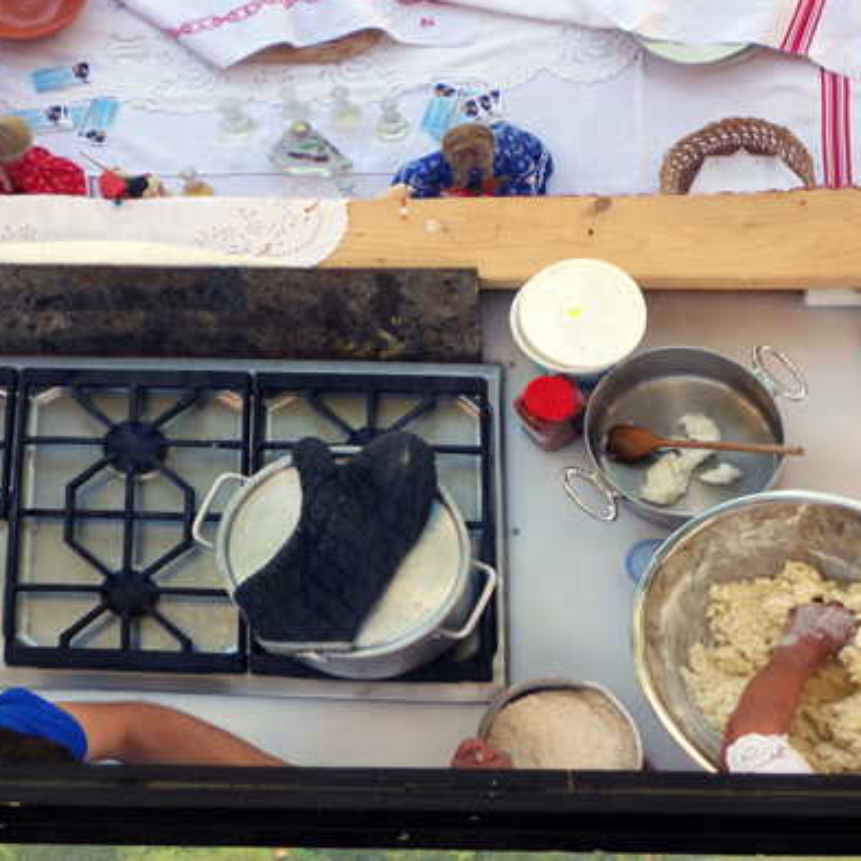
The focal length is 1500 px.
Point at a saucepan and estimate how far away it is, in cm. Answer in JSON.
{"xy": [399, 607], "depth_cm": 149.0}
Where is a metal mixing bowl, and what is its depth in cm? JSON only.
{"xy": [767, 553], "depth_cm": 163.1}
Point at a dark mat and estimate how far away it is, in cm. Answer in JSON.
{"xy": [128, 307], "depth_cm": 174.6}
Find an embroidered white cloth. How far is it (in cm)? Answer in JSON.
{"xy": [134, 224], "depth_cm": 182.5}
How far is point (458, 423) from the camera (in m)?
1.734
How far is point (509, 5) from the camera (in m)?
2.366
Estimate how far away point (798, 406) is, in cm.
173.5
